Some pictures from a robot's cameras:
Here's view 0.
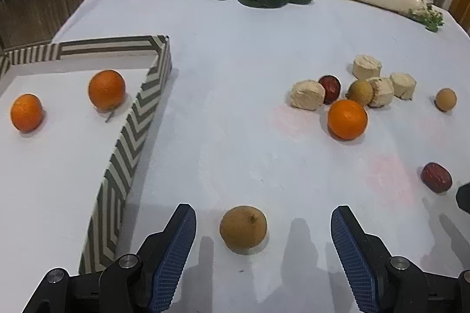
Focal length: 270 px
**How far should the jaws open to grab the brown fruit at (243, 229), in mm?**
The estimated width of the brown fruit at (243, 229) is 25 mm.

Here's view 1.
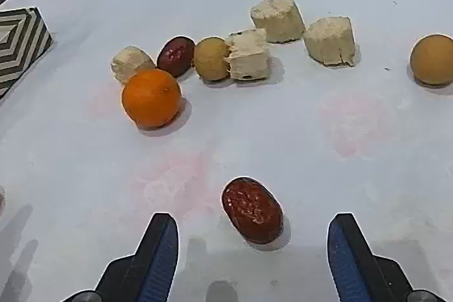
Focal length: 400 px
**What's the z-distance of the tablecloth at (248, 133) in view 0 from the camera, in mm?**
The tablecloth at (248, 133) in view 0 lies at roughly 197 mm from the camera.

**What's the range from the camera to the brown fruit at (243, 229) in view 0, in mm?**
Seen from the camera, the brown fruit at (243, 229) in view 0 lies at a depth of 131 mm.

